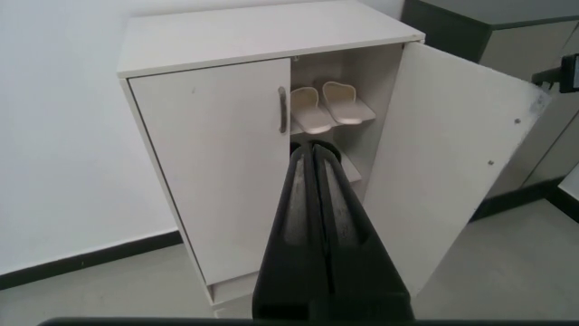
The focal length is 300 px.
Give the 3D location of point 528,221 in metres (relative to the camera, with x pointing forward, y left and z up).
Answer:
(1.157, -0.942, -0.210)

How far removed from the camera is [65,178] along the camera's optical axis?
2.389 feet

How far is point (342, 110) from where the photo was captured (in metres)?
0.641

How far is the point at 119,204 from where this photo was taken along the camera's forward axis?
2.717 ft

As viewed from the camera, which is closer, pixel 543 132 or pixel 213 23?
pixel 213 23

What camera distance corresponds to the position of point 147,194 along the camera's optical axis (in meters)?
0.837

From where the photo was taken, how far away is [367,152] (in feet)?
2.440

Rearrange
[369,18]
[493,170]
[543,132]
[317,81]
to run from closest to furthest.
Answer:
1. [493,170]
2. [369,18]
3. [317,81]
4. [543,132]

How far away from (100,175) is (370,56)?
70.9cm

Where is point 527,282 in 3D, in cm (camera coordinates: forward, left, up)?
(100.1, -81.1, -38.6)

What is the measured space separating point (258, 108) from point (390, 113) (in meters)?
0.304

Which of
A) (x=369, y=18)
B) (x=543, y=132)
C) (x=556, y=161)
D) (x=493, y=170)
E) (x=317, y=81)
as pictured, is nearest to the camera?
(x=493, y=170)

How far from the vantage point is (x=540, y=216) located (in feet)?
3.863

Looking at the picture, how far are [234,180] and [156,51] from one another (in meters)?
0.248

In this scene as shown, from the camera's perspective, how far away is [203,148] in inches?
18.81

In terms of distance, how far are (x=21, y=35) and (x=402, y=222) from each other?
837mm

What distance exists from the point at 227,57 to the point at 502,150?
40.6 centimetres

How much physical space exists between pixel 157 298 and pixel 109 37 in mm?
711

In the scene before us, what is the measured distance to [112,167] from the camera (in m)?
0.746

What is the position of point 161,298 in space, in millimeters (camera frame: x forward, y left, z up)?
(879, 377, -387)

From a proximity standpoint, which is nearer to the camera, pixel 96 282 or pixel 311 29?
pixel 311 29

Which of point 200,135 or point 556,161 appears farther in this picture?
point 556,161

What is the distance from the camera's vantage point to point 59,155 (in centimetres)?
68.4
